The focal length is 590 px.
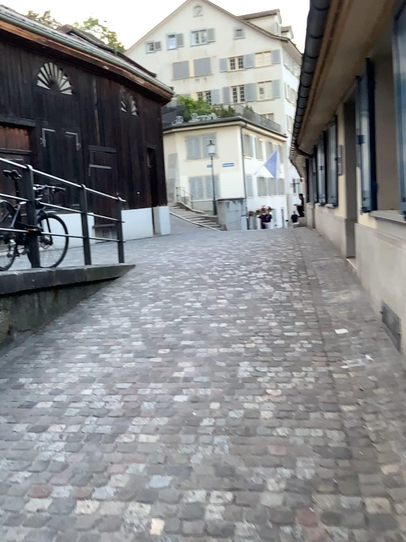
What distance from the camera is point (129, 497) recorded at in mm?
2554

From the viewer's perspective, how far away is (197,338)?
15.6 ft

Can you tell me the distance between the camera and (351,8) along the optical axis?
151 inches

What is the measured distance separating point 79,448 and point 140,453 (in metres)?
0.33

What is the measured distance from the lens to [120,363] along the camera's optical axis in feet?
13.9

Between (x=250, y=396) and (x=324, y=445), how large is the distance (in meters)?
0.71

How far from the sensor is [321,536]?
87.8 inches

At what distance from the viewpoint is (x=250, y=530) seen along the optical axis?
229 cm

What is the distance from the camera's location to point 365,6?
147 inches

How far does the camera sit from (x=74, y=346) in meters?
4.66

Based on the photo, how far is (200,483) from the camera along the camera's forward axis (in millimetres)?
2624

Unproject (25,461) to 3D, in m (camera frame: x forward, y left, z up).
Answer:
(2.91, 0.87, -0.93)

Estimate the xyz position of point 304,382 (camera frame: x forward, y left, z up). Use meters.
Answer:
(3.69, -0.63, -0.69)

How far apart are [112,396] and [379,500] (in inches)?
69.5

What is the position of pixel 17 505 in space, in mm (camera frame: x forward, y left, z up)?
(2536, 789, -993)
